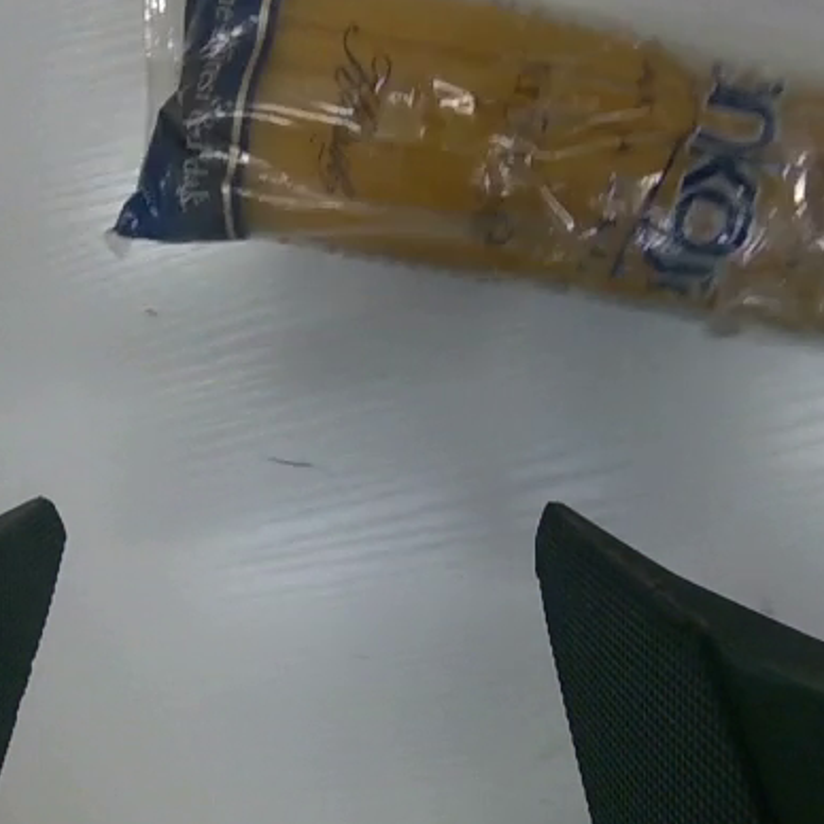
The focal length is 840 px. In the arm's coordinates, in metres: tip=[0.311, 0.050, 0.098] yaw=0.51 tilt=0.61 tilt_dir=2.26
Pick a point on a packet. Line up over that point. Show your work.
Packet: pixel (381, 107)
Spot straight below the gripper: (346, 391)
Error right in the picture ≈ 0.011 m
Error up in the picture ≈ 0.072 m
Picture right, in the arm's axes = (cos(yaw), sin(yaw)) = (cos(0.51), sin(0.51)) = (0.873, 0.488)
Picture up, in the arm's axes = (-sin(yaw), cos(yaw)) = (-0.488, 0.873)
Move = error right * picture right + error up * picture up = 0.011 * (0.873, 0.488) + 0.072 * (-0.488, 0.873) = (-0.026, 0.068) m
New position = tip + move = (0.311, 0.050) + (-0.026, 0.068) = (0.285, 0.118) m
Length of the move = sqrt((-0.026)^2 + 0.068^2) = 0.073 m
Lined up before the move (within 0.02 m)? 0.073 >= 0.02, so no
